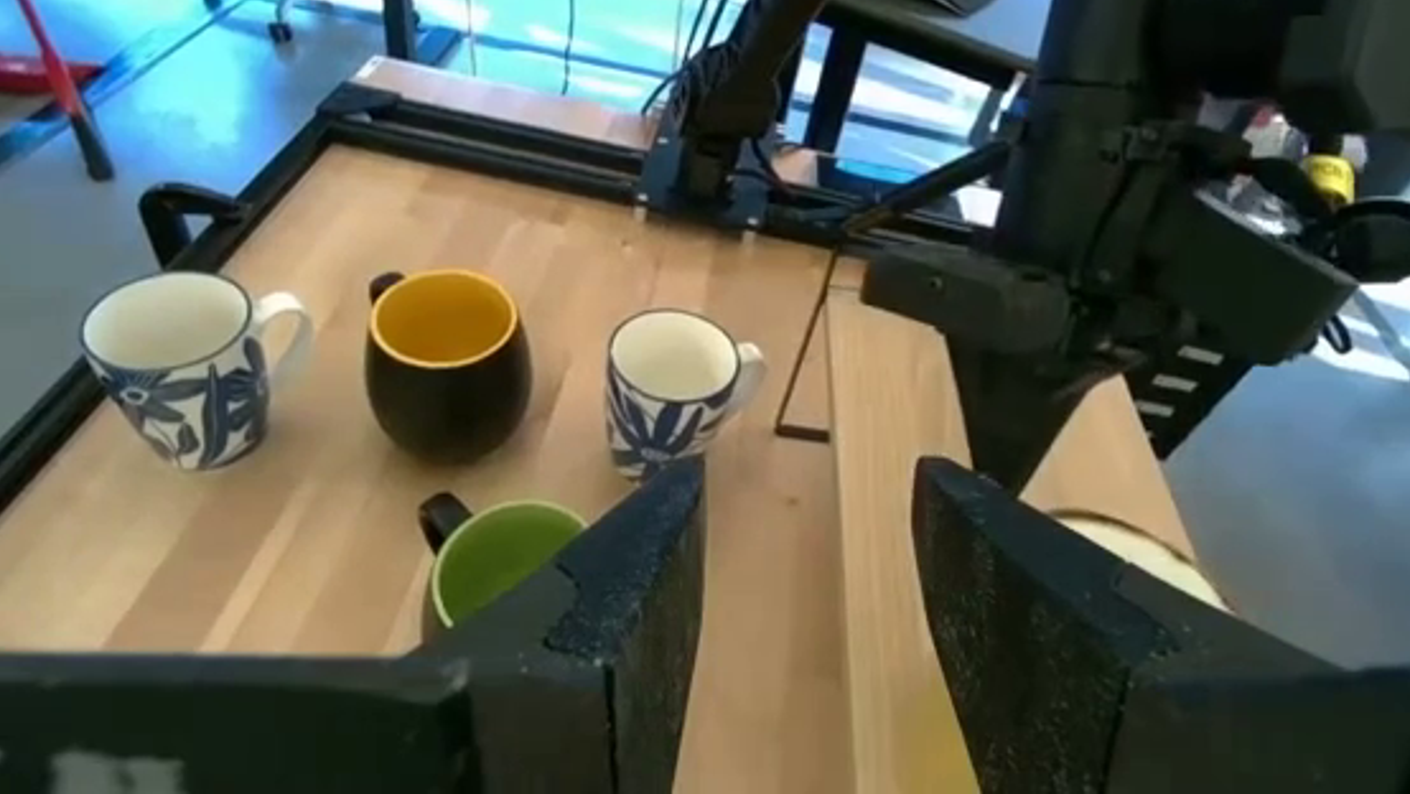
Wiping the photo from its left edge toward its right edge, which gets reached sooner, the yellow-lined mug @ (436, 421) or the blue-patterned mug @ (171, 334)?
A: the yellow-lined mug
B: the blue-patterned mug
B: the blue-patterned mug

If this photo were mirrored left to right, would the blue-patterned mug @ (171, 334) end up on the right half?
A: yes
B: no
A: yes

